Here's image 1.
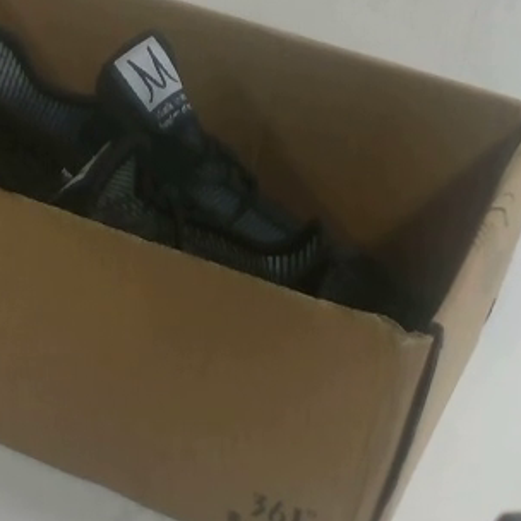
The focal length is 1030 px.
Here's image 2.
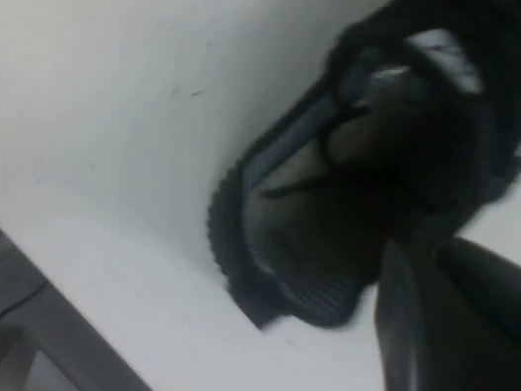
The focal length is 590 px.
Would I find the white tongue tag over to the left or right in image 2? right
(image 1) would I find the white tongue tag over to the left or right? left
